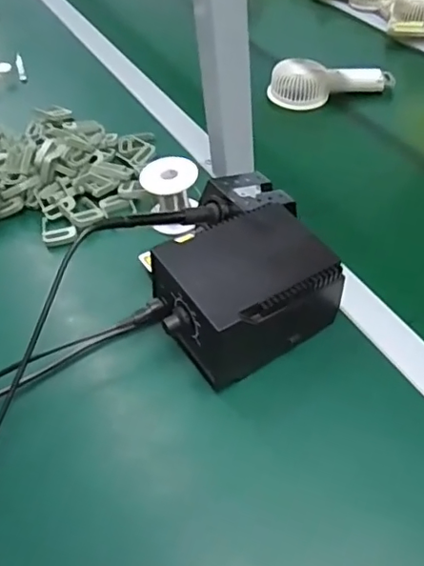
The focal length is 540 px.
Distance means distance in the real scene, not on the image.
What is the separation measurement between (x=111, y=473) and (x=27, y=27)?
954 millimetres

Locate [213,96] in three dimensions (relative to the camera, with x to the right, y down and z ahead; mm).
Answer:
(3, -203, 606)

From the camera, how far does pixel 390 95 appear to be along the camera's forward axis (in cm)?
81.8

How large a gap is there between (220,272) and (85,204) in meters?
0.29

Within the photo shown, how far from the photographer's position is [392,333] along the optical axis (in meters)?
0.50

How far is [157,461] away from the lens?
0.50 metres

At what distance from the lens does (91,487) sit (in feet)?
1.59

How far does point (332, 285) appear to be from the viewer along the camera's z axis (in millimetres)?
485

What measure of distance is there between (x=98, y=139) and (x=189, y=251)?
0.33 meters

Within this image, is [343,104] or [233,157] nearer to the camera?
[233,157]

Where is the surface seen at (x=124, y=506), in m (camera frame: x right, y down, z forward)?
(-0.078, 0.201, 0.486)

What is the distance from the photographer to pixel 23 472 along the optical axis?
0.47 m

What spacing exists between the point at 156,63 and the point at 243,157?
1711mm

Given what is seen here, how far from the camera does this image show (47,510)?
1.541 ft

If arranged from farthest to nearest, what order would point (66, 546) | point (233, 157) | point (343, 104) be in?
point (343, 104) → point (233, 157) → point (66, 546)

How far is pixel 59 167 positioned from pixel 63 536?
0.43 meters

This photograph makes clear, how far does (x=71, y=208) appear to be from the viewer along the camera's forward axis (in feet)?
2.19

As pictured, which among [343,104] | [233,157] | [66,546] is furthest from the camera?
[343,104]

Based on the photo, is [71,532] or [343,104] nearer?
[71,532]

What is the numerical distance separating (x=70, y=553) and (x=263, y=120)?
0.66 meters

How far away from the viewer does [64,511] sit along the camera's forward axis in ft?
1.55

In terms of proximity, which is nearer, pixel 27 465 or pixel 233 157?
pixel 27 465

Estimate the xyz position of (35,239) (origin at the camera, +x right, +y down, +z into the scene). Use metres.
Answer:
(-0.207, -0.050, 0.655)
